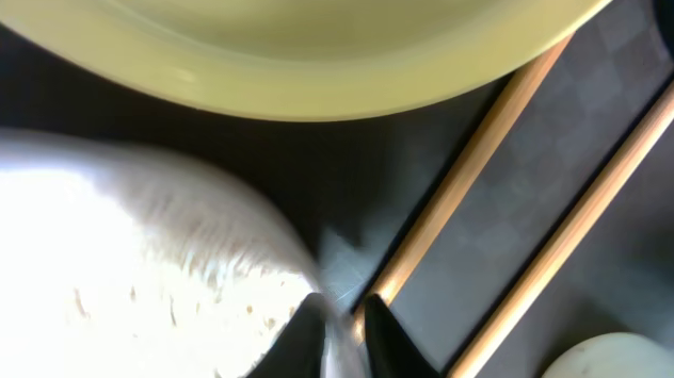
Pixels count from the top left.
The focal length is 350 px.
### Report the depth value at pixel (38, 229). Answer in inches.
Around 3.5 inches

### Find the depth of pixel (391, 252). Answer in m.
Around 0.114 meters

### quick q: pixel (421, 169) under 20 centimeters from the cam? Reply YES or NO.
YES

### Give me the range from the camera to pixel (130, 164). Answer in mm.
Around 89 millimeters

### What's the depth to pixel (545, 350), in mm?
Around 139 millimeters

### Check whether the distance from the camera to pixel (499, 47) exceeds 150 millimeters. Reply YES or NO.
NO

